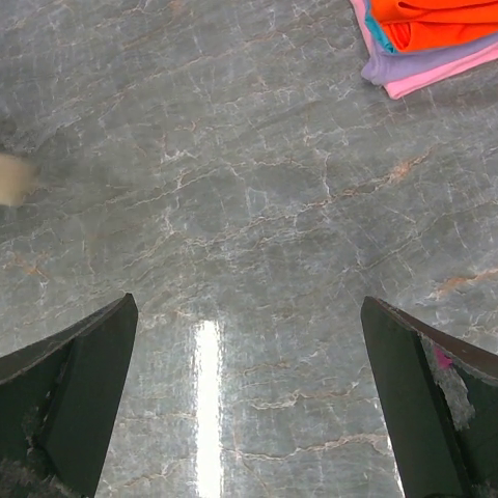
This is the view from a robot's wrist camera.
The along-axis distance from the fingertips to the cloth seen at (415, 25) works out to 9in.
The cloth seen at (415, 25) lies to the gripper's right.
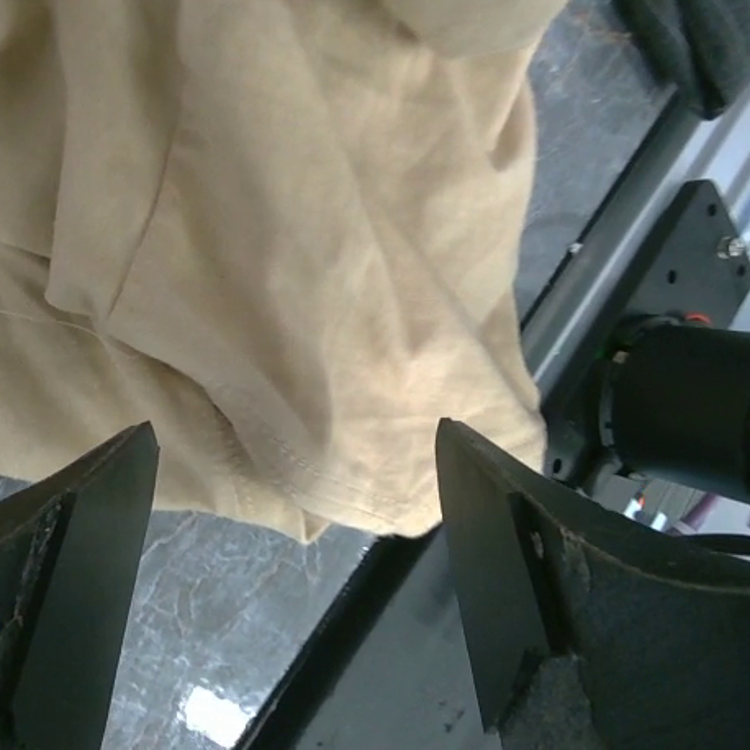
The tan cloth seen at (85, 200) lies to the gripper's left.
